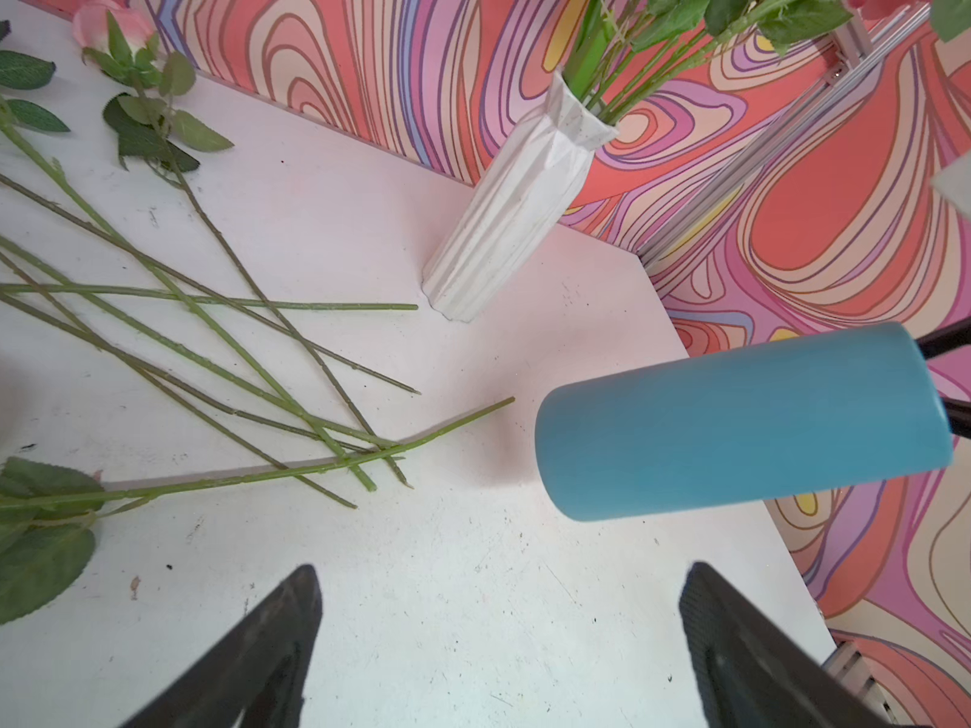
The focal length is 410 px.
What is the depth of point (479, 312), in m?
0.465
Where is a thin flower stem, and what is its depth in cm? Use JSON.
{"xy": [43, 502], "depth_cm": 20.3}
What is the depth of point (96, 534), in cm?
22.1
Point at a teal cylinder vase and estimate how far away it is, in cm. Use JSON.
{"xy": [811, 413], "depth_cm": 20.9}
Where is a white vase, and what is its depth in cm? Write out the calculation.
Pixel: (528, 188)
Opposite edges: (441, 312), (583, 106)
Span in the image = sqrt((583 - 441)^2 + (312 - 106)^2) = 250 px
Actual span: about 23.1 cm
Depth = focal length * actual span / span in the image = 410 * 23.1 / 250 = 37.9 cm
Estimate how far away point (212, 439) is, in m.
0.273
